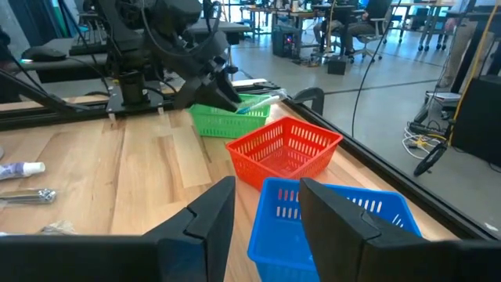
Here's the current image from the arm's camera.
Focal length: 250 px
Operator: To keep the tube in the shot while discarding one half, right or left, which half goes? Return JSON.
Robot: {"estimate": "right"}
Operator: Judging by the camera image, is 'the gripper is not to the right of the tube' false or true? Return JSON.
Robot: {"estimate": "false"}
